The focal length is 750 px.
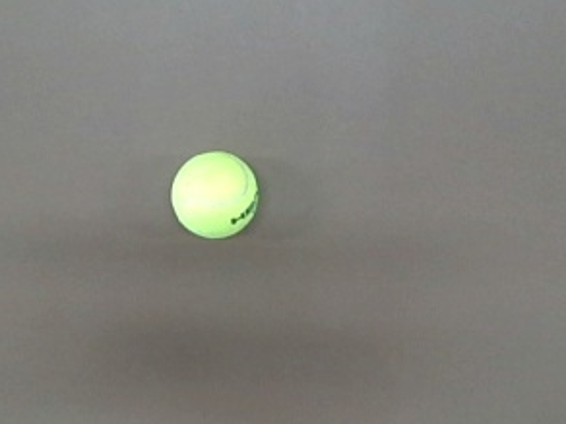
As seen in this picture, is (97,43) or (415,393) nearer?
(97,43)

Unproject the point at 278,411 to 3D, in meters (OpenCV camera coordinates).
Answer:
(-0.005, 0.172, 0.648)

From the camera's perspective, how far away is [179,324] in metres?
0.629

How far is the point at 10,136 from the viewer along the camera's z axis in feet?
1.942

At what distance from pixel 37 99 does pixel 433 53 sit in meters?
0.312

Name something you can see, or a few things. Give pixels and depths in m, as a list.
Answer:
- tennis ball [218,194]: 0.547 m

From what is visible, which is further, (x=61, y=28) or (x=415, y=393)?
(x=415, y=393)

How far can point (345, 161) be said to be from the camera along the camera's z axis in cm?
60.4

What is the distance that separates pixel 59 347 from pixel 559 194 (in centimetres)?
43.2

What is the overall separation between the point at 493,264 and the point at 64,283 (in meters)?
0.354

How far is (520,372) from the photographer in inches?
25.40

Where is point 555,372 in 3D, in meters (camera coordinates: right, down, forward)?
(0.230, 0.137, 0.646)

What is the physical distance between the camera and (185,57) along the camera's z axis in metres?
0.583

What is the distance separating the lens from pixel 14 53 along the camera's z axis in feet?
1.898

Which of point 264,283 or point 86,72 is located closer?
point 86,72

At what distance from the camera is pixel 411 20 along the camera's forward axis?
58.2cm

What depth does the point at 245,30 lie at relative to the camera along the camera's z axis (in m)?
0.580

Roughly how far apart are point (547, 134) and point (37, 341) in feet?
1.483
